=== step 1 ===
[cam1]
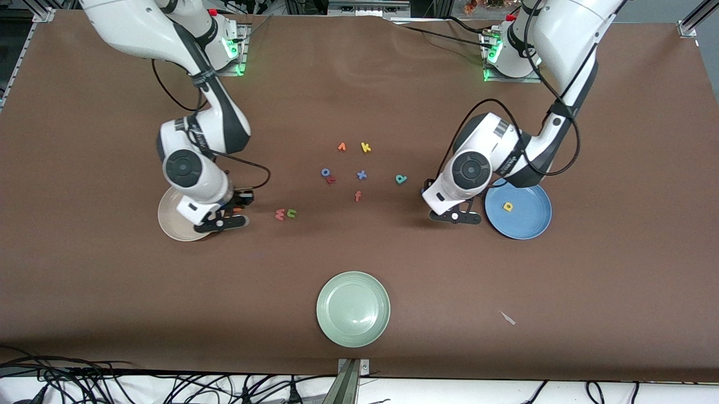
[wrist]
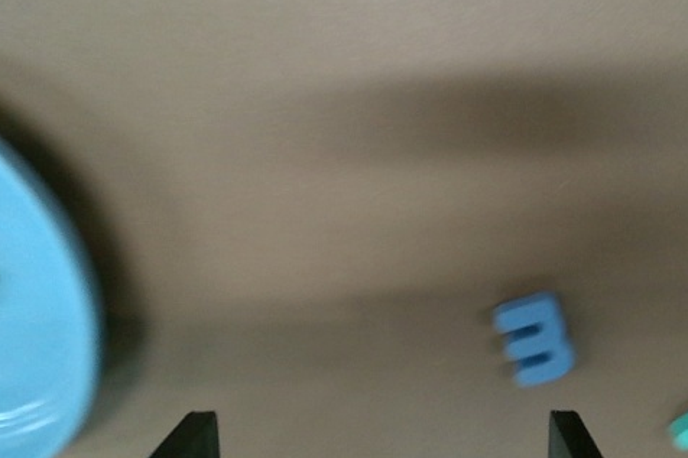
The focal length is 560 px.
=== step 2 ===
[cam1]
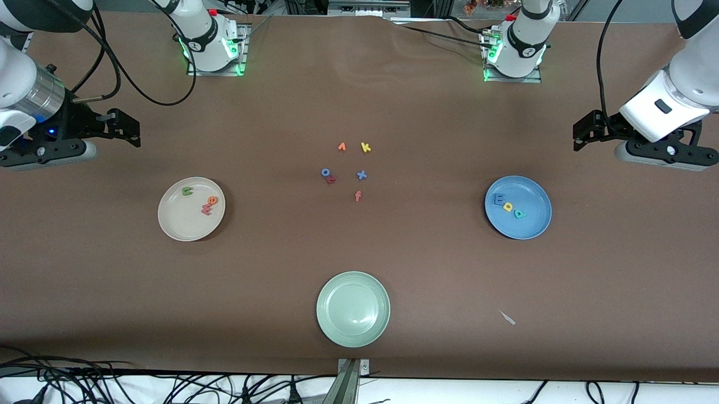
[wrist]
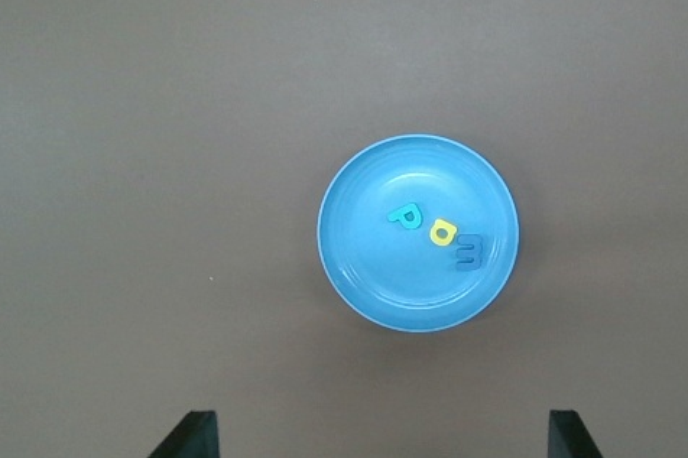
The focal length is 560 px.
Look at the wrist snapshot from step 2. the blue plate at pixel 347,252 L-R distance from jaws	left by 6.4 centimetres
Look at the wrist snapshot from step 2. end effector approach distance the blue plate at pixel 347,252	40.2 centimetres
